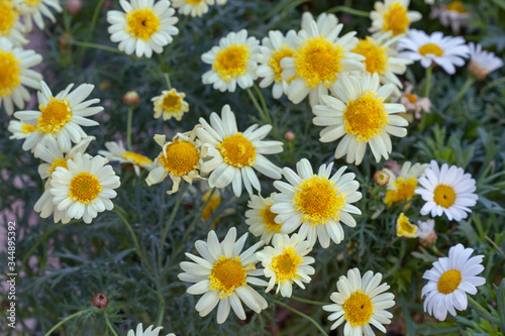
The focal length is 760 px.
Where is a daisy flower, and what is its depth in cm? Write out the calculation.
Position in the image: (224, 275)
Endpoints: (207, 235), (243, 319)
Apparent size = √((243 − 207)² + (319 − 235)²) = 91 px
Actual size ≈ 3.9 cm
Depth = focal length × actual size / apparent size = 760 × 3.9 / 91 = 32.6 cm
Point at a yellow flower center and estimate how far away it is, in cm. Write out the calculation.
Position in the image: (318, 62)
Endpoints: (305, 84), (329, 41)
Apparent size = √((329 − 305)² + (84 − 41)²) = 49 px
Actual size ≈ 2.2 cm
Depth = focal length × actual size / apparent size = 760 × 2.2 / 49 = 34.1 cm
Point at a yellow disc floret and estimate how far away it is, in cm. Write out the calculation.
Position in the image: (318, 200)
Endpoints: (295, 187), (338, 212)
Apparent size = √((338 − 295)² + (212 − 187)²) = 50 px
Actual size ≈ 2.1 cm
Depth = focal length × actual size / apparent size = 760 × 2.1 / 50 = 31.9 cm
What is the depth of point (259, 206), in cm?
33.6
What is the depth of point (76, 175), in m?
0.323
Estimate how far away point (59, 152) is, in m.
0.333
